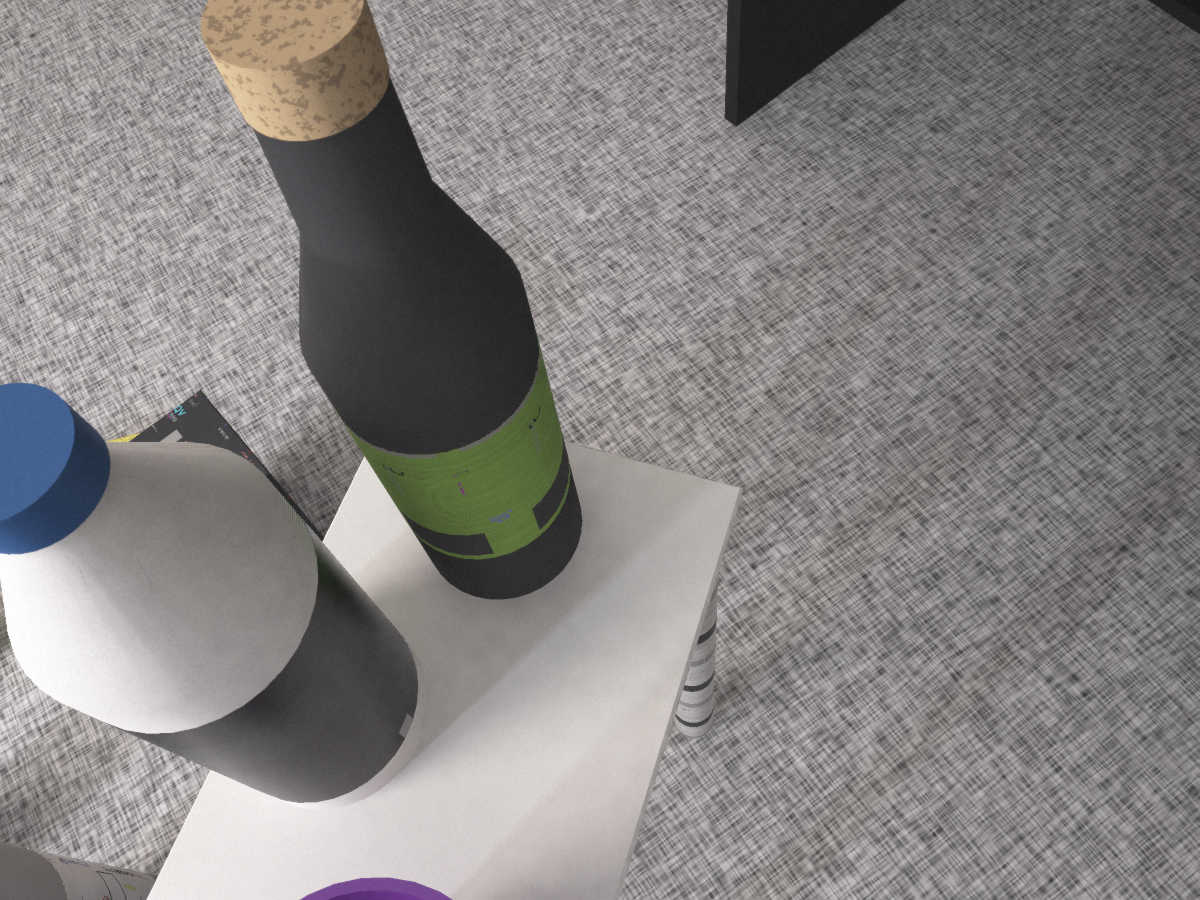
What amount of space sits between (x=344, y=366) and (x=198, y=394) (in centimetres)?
43.4

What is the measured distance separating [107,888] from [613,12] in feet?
2.629

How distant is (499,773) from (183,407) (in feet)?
1.278

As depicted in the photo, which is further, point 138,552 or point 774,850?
point 774,850

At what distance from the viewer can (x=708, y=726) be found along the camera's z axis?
0.619 meters

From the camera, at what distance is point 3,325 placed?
2.735 feet

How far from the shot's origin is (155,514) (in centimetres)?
21.1

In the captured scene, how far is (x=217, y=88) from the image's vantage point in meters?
0.943

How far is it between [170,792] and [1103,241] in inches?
30.11

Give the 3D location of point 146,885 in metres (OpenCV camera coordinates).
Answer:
(-0.249, 0.239, 0.560)

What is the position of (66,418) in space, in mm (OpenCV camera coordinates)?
(-99, -6, 190)

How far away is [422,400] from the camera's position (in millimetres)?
250

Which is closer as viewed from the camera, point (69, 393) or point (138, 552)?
point (138, 552)

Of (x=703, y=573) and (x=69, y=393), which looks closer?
(x=703, y=573)

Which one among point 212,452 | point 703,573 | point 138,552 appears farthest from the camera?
point 703,573

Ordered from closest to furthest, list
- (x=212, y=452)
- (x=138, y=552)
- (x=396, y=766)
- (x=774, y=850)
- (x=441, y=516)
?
1. (x=138, y=552)
2. (x=212, y=452)
3. (x=441, y=516)
4. (x=396, y=766)
5. (x=774, y=850)

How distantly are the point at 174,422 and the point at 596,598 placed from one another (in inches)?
14.70

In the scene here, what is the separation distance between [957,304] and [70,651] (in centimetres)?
68.1

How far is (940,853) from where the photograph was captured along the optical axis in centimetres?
58.8

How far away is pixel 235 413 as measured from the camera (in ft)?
2.536

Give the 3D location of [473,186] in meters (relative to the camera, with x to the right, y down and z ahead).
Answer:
(-0.106, -0.222, 0.858)

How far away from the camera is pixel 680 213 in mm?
825

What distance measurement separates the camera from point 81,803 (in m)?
0.646
